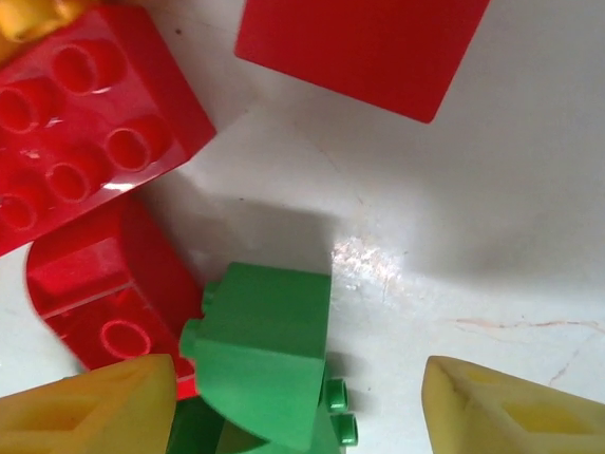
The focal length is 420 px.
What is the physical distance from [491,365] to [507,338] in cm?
1.1

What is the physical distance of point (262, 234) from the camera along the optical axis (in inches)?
4.35

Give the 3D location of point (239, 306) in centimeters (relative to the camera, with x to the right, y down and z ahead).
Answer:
(-1.5, 1.9, 10.1)

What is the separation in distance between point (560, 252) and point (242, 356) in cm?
8.2

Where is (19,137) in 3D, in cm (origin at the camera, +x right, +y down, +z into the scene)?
(-5.8, -1.8, 8.3)

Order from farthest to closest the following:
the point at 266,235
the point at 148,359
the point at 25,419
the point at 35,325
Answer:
the point at 35,325 → the point at 266,235 → the point at 148,359 → the point at 25,419

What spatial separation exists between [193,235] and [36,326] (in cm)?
7.1

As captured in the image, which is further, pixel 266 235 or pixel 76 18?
pixel 266 235

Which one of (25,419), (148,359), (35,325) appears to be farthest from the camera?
(35,325)

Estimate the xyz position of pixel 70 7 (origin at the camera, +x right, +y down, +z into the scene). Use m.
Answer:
(-0.040, -0.038, 0.070)

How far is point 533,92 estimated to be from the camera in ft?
0.287

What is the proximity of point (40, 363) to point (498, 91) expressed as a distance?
0.543 ft

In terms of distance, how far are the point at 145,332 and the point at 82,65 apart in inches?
2.46

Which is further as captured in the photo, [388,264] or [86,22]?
[388,264]

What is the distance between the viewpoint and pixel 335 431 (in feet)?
0.411

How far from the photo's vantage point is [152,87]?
0.261 feet

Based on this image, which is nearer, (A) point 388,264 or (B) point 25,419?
(B) point 25,419

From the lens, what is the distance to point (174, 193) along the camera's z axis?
0.352 feet

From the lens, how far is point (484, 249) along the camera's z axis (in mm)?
106

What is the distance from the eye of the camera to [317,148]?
98mm

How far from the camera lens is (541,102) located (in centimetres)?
8.8

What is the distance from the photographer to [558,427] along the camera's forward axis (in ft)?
0.231

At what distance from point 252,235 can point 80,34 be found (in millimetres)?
59
